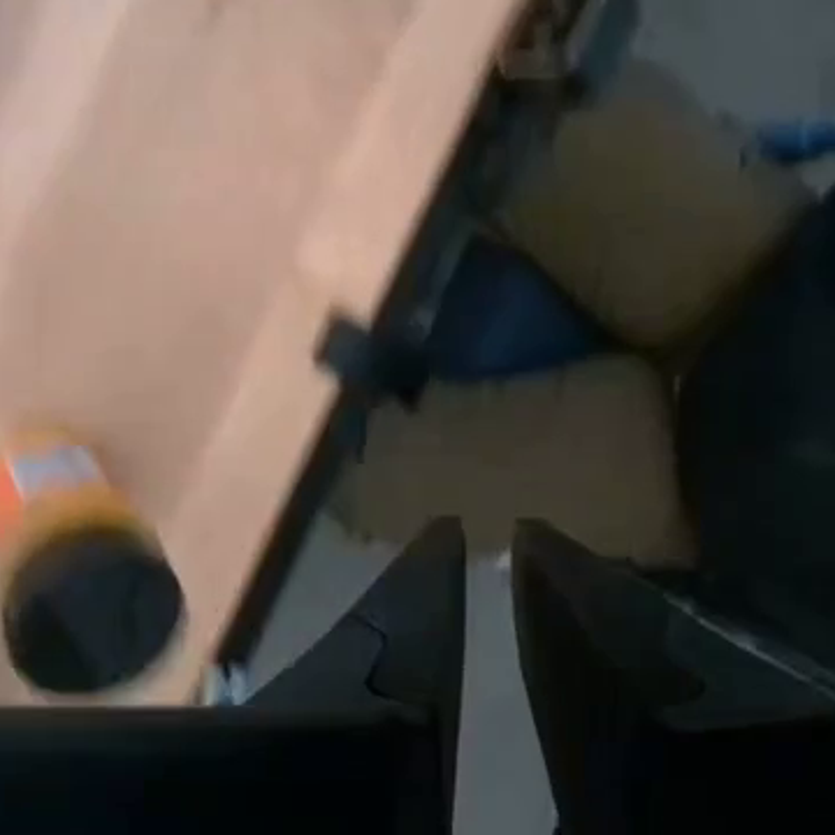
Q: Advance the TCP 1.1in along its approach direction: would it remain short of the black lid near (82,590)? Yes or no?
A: Yes
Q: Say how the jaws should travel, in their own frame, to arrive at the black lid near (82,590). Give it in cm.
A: 9.2cm left, then 4.8cm down, then 6.5cm forward
